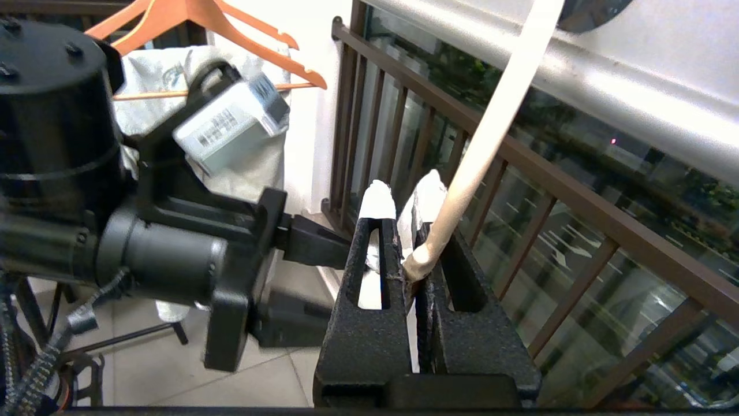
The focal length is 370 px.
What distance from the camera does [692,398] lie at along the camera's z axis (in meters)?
0.543

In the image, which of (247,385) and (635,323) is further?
(247,385)

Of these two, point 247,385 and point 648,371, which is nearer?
point 648,371

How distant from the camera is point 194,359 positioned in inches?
55.82

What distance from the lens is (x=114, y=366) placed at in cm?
137.8

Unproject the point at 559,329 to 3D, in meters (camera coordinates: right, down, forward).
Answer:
(0.371, 0.233, 0.731)

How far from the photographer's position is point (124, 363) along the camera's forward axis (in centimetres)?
139.2

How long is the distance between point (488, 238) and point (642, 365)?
0.350 metres

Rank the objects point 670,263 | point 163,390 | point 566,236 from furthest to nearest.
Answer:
point 163,390
point 566,236
point 670,263

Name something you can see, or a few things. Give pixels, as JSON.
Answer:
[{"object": "rail", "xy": [577, 86]}]

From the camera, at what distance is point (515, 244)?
778 millimetres

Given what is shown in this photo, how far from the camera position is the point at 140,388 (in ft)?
4.356

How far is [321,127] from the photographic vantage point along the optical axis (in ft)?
5.120

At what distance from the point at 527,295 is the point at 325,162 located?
1099 millimetres

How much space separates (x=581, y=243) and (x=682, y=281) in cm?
17.3

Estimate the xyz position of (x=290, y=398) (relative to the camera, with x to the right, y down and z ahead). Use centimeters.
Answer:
(-27.7, 66.9, 133.1)

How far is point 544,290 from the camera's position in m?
0.743

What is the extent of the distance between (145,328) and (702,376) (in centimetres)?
166.0
